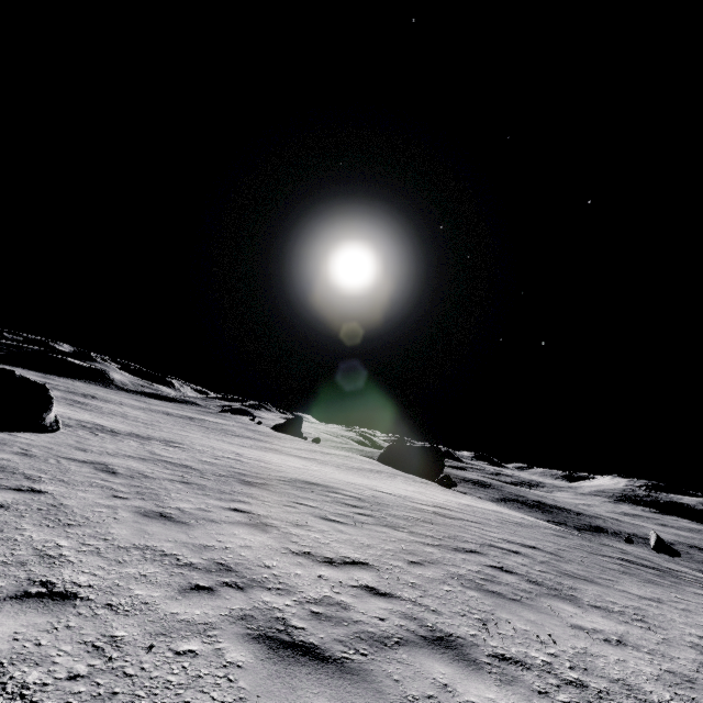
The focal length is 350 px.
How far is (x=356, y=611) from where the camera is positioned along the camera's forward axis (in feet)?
13.7

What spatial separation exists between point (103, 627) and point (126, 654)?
16.8 inches

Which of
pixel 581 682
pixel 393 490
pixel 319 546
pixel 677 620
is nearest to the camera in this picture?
pixel 581 682

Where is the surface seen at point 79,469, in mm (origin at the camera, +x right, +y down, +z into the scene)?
(-6731, 2924, 8703)

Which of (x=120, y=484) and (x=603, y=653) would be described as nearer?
(x=603, y=653)

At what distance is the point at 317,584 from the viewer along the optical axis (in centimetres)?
468

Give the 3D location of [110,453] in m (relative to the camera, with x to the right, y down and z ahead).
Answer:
(-8.61, 3.63, 12.55)

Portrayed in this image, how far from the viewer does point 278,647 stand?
3.17 meters

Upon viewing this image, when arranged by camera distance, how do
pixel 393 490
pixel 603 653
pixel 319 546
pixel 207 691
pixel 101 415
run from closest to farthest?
pixel 207 691 < pixel 603 653 < pixel 319 546 < pixel 393 490 < pixel 101 415

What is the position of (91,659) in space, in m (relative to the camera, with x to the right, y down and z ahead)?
(-1.89, 2.24, 2.56)

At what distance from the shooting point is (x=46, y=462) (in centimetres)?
870

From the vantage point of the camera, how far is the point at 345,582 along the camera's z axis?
494cm

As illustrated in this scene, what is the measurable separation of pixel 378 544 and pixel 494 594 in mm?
2395

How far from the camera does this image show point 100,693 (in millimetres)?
2285

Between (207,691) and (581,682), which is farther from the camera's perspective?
(581,682)

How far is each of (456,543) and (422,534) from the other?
2.88ft

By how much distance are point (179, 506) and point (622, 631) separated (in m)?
7.96

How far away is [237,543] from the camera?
564 centimetres

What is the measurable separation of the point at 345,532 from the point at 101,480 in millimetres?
5659

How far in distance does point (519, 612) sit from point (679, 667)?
6.31 feet

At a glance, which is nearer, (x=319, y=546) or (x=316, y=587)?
(x=316, y=587)

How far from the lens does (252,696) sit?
8.30ft

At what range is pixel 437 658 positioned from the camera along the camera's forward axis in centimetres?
354
